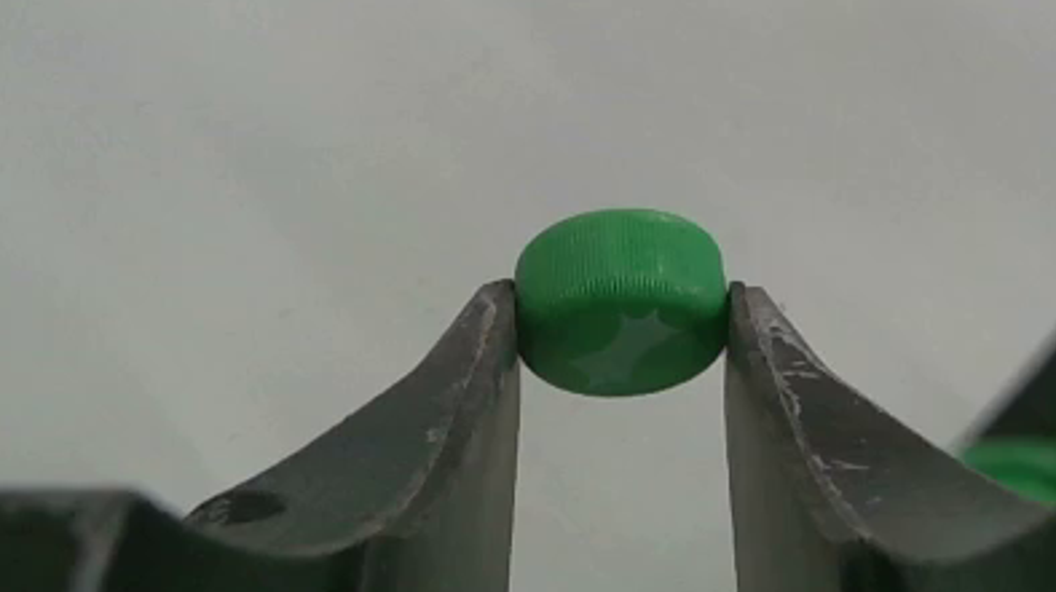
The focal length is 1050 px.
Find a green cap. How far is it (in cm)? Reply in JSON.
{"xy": [620, 301], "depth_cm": 13.3}
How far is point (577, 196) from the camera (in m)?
0.48
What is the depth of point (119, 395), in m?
0.41
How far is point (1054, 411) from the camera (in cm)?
22.3
